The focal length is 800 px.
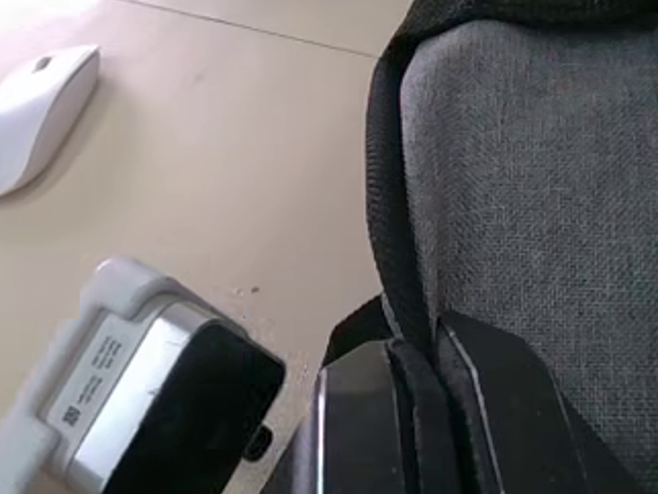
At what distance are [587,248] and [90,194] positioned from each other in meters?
0.309

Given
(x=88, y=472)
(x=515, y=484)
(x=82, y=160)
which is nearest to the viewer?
(x=515, y=484)

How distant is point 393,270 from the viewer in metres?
0.109

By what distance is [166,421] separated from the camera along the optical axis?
0.137 m

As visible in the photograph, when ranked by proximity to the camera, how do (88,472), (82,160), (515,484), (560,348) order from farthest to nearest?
1. (82,160)
2. (88,472)
3. (560,348)
4. (515,484)

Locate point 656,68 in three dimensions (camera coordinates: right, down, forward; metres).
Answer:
(0.049, -0.027, 0.122)

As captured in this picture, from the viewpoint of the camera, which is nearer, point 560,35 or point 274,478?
point 274,478

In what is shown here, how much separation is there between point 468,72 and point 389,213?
28 millimetres

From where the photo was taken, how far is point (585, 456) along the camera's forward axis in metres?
0.068

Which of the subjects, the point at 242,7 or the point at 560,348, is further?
the point at 242,7

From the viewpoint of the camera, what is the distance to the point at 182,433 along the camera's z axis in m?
0.140

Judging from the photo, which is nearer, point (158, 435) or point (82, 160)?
point (158, 435)

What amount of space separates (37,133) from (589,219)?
0.354 meters

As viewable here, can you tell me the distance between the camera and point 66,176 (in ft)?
1.316

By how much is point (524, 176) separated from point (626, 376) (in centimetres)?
3.3

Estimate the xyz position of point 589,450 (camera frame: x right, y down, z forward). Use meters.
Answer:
(0.022, 0.018, 0.069)

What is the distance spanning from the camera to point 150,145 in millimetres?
386

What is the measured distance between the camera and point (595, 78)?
0.406 ft

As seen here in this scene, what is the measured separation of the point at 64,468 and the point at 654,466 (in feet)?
0.313

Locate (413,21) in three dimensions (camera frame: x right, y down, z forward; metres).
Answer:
(0.014, -0.037, 0.136)

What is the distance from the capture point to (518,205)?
0.114 metres

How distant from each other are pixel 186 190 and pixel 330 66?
0.278 ft

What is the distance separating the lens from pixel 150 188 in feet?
1.185
